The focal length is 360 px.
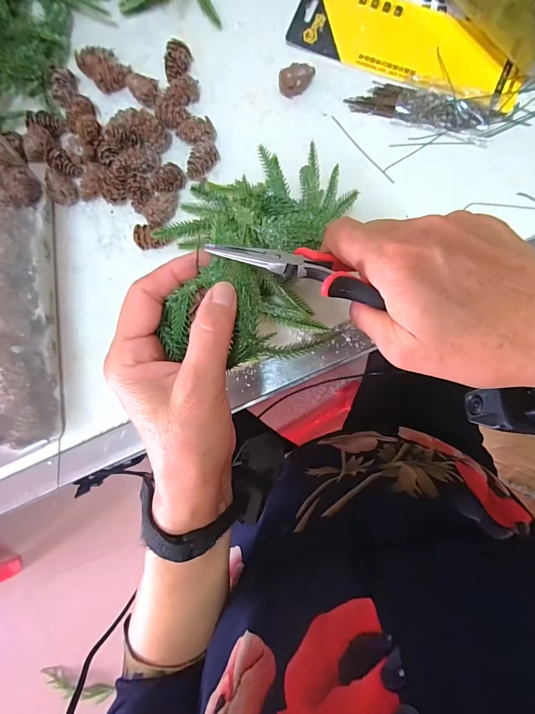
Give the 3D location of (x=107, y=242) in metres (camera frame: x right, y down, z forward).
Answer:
(-0.155, -0.111, 0.345)

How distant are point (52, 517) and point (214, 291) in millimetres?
1230

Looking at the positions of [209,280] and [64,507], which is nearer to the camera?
[209,280]

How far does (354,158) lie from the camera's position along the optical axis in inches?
13.27

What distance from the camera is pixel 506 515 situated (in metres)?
0.308

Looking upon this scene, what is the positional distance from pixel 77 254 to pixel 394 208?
0.307m

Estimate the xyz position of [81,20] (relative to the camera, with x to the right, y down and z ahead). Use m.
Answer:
(-0.189, -0.342, 0.363)

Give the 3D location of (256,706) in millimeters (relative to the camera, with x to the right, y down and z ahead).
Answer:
(-6, 178, 182)

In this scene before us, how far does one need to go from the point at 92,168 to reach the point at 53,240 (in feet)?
0.256

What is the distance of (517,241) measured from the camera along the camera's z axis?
0.166 meters

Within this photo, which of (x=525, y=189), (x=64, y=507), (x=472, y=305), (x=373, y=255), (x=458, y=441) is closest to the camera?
(x=472, y=305)

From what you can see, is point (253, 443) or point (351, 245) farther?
point (253, 443)

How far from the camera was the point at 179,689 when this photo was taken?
244mm

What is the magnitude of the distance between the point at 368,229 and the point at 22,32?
15.43 inches

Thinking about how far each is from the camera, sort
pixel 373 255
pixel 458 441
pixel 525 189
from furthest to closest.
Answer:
pixel 458 441 > pixel 525 189 > pixel 373 255

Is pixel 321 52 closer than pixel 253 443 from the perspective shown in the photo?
No

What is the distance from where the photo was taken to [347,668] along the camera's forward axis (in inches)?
7.38

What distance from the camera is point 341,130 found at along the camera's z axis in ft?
1.109

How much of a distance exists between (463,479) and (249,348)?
0.249 meters

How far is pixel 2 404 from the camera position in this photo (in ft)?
0.944

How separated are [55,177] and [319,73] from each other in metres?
0.269

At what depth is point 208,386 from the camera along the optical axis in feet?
0.592

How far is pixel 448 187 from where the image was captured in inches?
12.71
